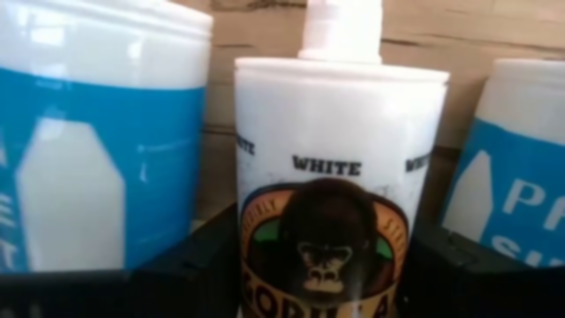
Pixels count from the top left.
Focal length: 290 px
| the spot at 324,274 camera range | 0.061 meters. |
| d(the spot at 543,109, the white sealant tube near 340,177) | 0.052 meters. |
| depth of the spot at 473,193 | 0.080 meters. |
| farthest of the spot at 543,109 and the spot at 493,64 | The spot at 493,64. |
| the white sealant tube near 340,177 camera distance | 0.056 meters. |
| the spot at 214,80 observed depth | 0.096 meters. |
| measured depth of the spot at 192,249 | 0.066 meters. |
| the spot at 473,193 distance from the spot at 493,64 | 0.043 meters. |
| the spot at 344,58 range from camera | 0.064 meters. |
